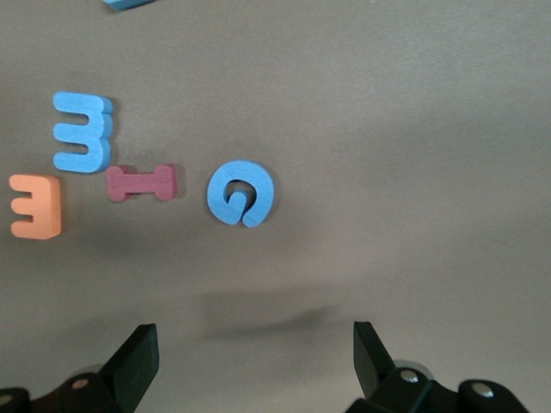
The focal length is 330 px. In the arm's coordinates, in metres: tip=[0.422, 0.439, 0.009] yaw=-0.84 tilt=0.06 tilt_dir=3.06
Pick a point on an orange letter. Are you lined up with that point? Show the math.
Orange letter: pixel (43, 206)
Spot straight below the gripper: (258, 315)
Offset right in the picture: about -0.103 m
Offset up in the picture: about 0.062 m
Picture right, in the arm's axes = (cos(yaw), sin(yaw)) = (cos(-0.84), sin(-0.84)) = (0.667, -0.745)
Picture up, in the arm's axes = (-sin(yaw), cos(yaw)) = (0.745, 0.667)
Move = offset right * picture right + offset up * picture up = -0.103 * (0.667, -0.745) + 0.062 * (0.745, 0.667) = (-0.023, 0.118) m
Goal = tip + move = (0.422, 0.439) + (-0.023, 0.118) = (0.399, 0.557) m
Length of the move = sqrt((-0.023)^2 + 0.118^2) = 0.120 m
Lined up (within 0.02 m)? 0.120 >= 0.02, so no
